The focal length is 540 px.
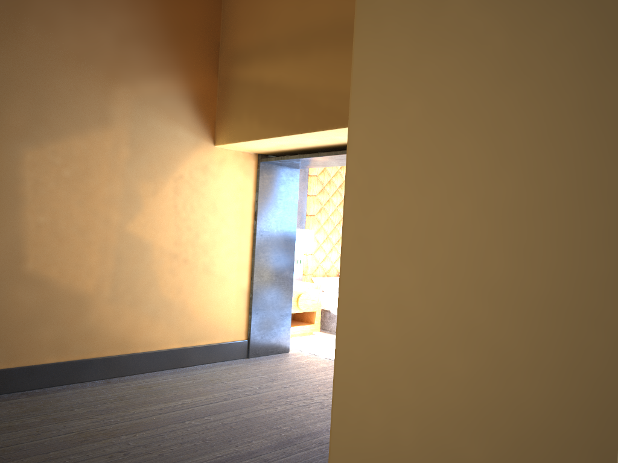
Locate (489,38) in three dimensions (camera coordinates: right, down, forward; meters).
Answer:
(0.22, -0.25, 0.65)

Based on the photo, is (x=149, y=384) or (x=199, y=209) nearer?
(x=149, y=384)

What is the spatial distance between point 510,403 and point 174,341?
485cm

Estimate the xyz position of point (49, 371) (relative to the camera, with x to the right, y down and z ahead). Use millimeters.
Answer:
(-2113, 1049, 4351)

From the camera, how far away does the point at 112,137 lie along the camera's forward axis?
463 centimetres

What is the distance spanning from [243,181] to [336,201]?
9.29 feet

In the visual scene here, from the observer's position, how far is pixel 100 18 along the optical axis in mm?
4510

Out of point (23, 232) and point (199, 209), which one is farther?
point (199, 209)

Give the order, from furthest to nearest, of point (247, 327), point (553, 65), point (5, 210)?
1. point (247, 327)
2. point (5, 210)
3. point (553, 65)

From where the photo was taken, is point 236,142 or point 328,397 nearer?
point 328,397

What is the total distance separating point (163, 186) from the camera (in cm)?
499

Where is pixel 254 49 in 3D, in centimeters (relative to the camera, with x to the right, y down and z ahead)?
(-50, -178, 493)

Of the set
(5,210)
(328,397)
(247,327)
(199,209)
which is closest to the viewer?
(5,210)

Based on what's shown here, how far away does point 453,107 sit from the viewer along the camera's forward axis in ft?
2.26

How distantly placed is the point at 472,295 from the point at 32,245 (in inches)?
169

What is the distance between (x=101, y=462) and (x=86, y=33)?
336 cm

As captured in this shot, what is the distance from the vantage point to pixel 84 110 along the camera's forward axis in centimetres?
446

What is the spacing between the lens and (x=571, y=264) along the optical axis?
1.90 ft

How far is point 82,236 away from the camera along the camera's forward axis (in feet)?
14.8

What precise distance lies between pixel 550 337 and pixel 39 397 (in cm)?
436

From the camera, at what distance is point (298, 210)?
7746 millimetres

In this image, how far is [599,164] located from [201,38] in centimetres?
518

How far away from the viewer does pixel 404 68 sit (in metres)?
0.75
